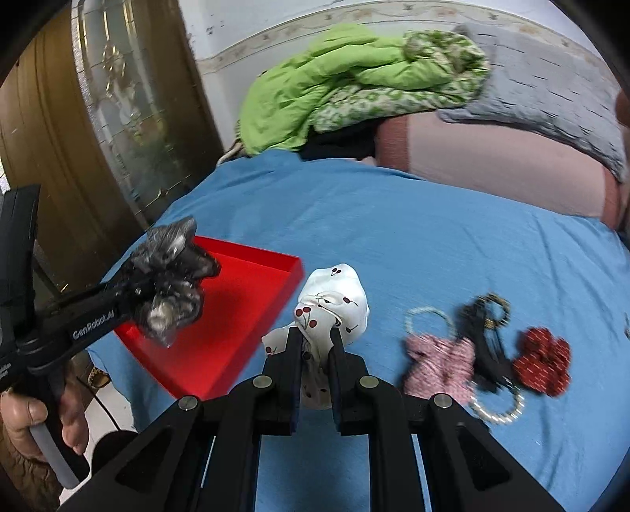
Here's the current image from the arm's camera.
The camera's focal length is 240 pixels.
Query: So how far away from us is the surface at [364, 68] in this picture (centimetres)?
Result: 48.3 cm
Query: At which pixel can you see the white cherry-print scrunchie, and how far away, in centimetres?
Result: [334, 299], 11.6 cm
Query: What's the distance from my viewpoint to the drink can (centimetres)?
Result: not found
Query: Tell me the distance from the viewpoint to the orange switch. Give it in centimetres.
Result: not in view
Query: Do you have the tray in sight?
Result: yes
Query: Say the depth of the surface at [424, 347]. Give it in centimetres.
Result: 20.1 cm
